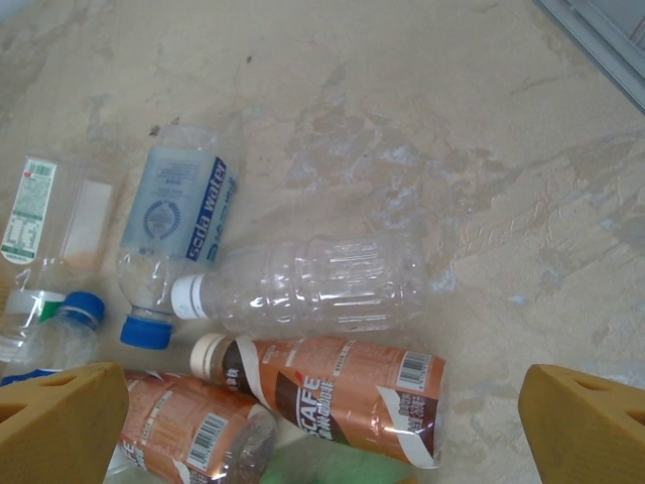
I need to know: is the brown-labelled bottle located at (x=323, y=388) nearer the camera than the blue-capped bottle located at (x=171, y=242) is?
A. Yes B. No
A.
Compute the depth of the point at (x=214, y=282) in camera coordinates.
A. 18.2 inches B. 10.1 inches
B.
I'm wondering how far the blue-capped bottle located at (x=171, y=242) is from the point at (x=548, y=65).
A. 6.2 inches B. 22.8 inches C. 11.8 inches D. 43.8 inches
C.
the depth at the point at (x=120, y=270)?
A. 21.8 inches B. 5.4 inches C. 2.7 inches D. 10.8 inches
D.
